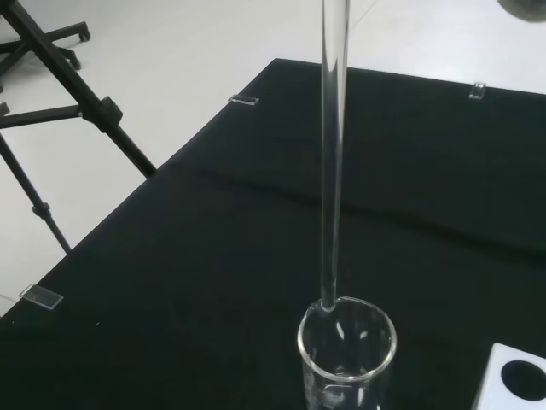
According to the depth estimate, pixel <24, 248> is 1657 millimetres from the camera.
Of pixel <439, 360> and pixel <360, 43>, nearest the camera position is pixel <439, 360>.
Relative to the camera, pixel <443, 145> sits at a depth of 675 millimetres.
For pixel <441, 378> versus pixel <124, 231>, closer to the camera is pixel <441, 378>.
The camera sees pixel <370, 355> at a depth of 389 millimetres.
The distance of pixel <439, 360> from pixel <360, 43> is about 1963 millimetres.
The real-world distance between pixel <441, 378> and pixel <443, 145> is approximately 337 millimetres.
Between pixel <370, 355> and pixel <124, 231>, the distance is 336 millimetres.
